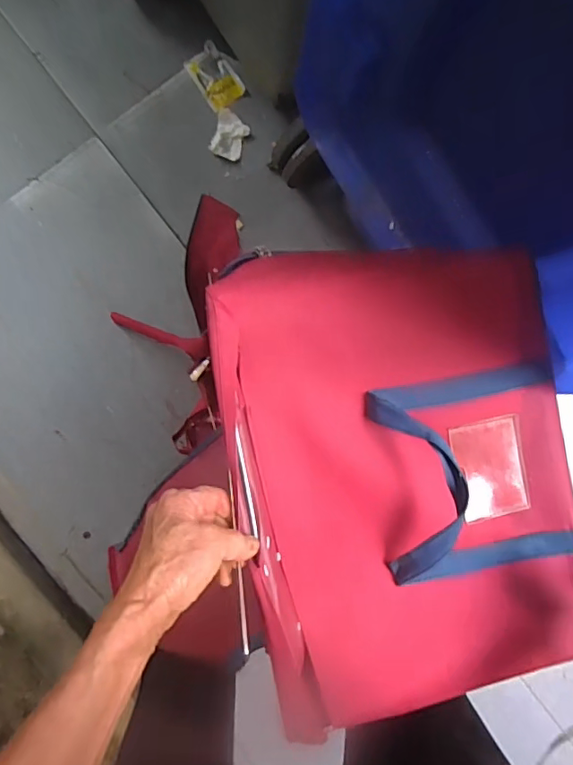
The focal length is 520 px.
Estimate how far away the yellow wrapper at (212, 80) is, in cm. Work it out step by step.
Edge pixels: (205, 41), (243, 97)
Physical span ≈ 12.9 cm
Span in the image = √((243 − 205)² + (97 − 41)²) = 68 px
Distance from the camera = focal length × physical span ÷ span in the image = 520 × 12.9 ÷ 68 = 98.6 cm
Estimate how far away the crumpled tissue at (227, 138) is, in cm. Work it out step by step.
Edge pixels: (234, 113), (217, 156)
Physical span ≈ 9.0 cm
Span in the image = √((234 − 217)² + (156 − 113)²) = 46 px
Distance from the camera = focal length × physical span ÷ span in the image = 520 × 9.0 ÷ 46 = 101.7 cm
